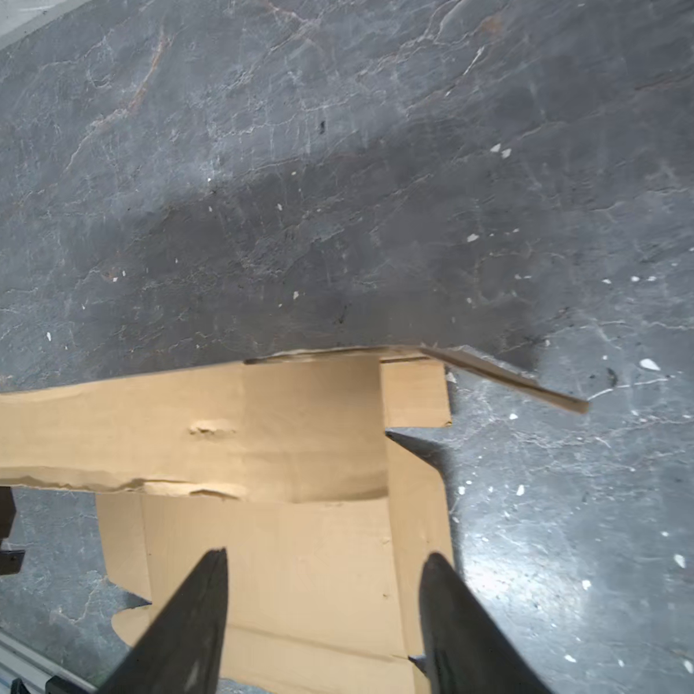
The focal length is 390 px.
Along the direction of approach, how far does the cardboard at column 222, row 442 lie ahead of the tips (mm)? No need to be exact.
55
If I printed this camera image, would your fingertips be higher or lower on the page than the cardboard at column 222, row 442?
lower
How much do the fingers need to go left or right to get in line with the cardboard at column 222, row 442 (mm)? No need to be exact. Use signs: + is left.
36
